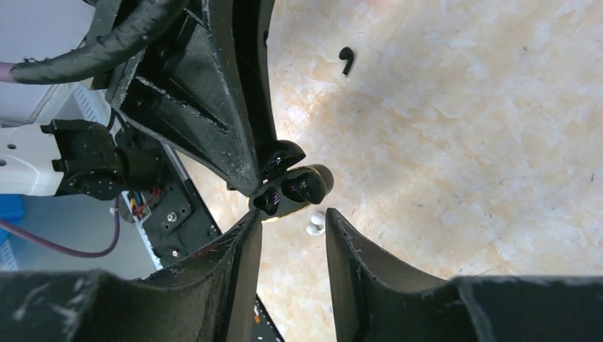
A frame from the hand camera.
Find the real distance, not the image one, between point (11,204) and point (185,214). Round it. Approx. 45cm
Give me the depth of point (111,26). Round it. Approx. 13cm
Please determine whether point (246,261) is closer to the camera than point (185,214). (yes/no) Yes
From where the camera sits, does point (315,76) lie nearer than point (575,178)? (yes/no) No
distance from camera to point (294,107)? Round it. Approx. 38cm
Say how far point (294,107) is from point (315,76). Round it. Approx. 5cm
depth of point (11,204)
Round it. Approx. 61cm
